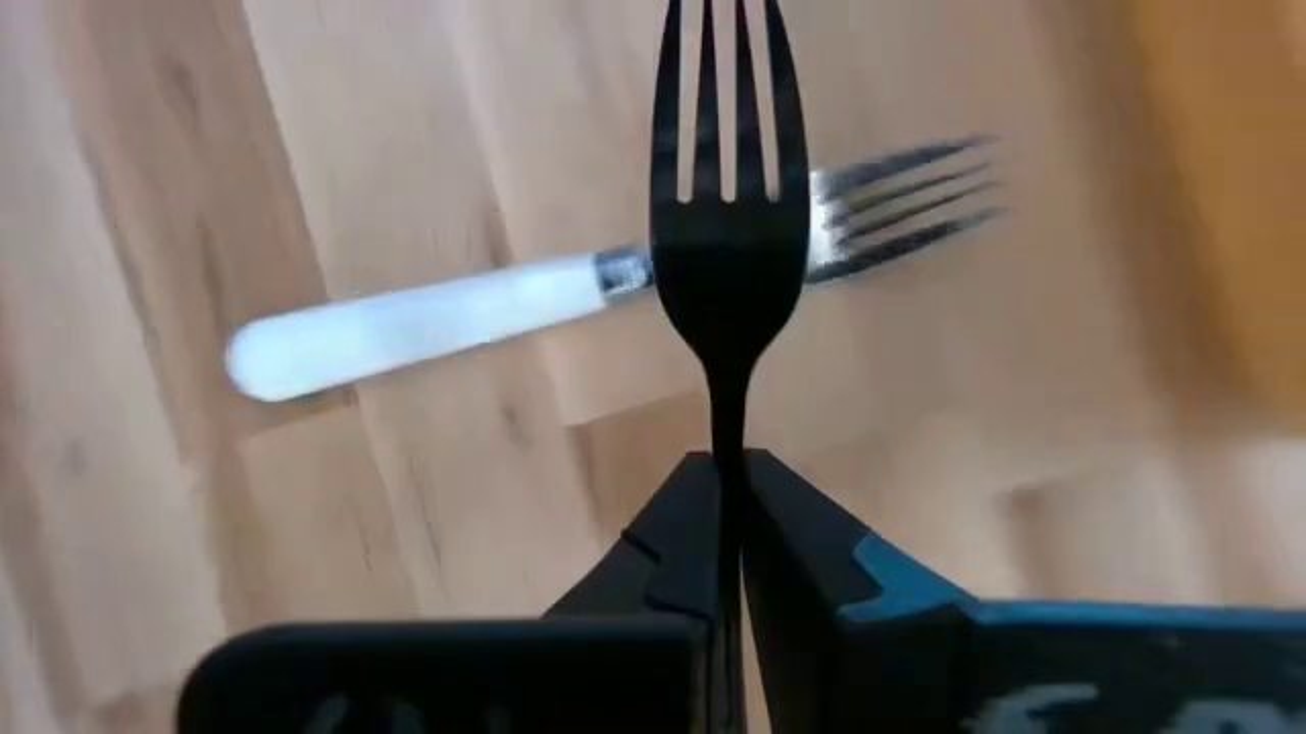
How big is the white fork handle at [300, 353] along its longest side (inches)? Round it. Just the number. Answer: 3
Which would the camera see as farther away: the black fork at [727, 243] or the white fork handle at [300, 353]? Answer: white fork handle
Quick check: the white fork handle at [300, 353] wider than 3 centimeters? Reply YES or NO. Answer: NO
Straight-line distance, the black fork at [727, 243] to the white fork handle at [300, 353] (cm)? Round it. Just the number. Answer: 10
